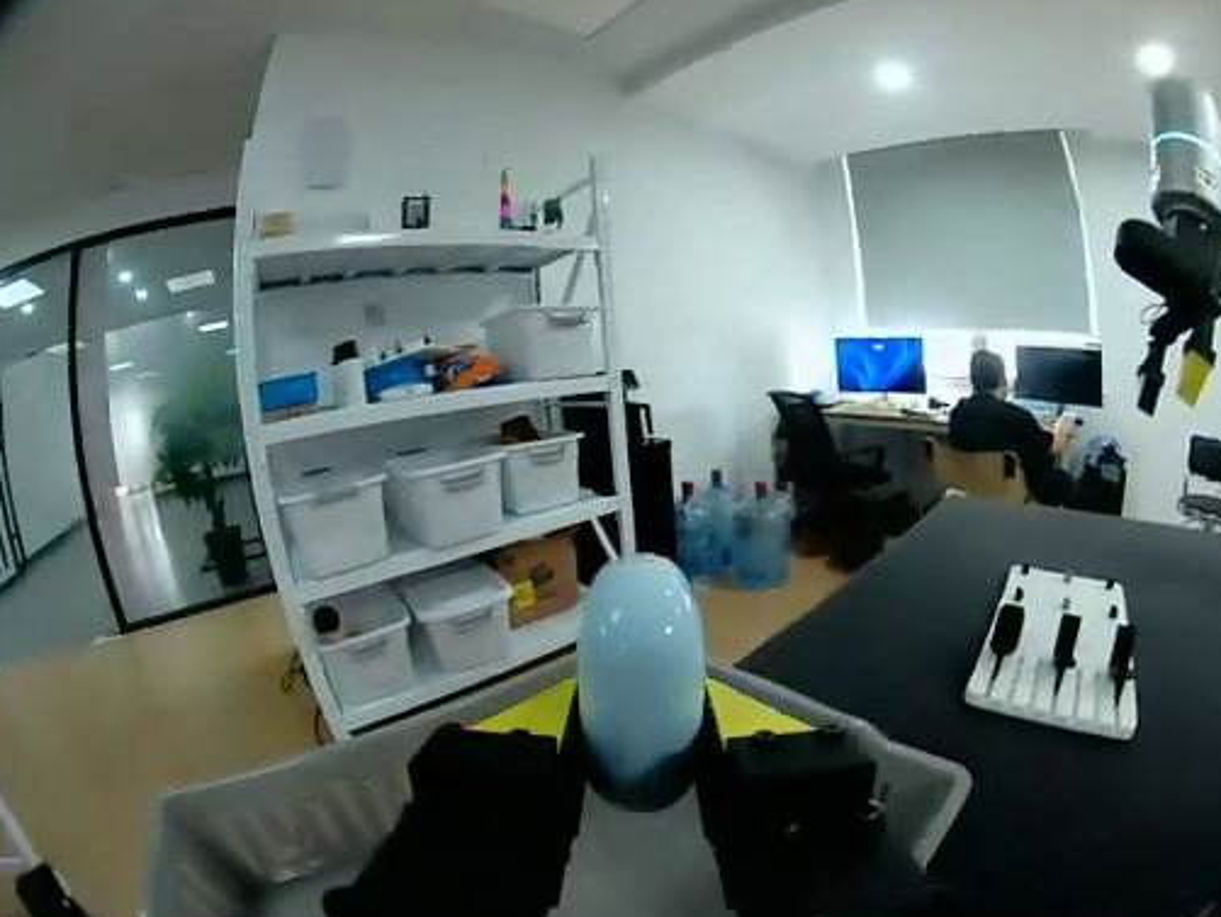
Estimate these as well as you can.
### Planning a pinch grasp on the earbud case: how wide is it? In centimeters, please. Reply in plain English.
I'd put it at 2.5 cm.

